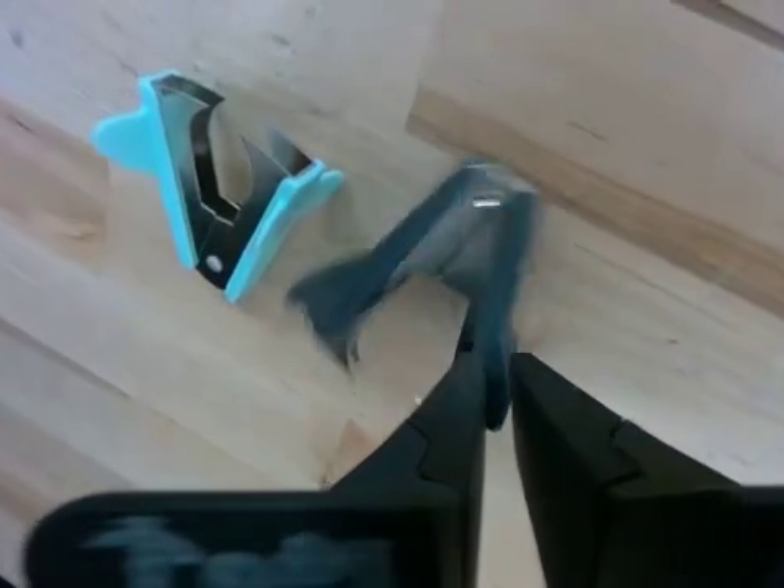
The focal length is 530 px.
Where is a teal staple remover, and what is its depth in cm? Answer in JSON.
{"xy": [157, 139], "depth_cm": 11.8}
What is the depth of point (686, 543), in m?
0.042
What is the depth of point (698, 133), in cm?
10.4
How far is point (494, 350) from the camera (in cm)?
11.5
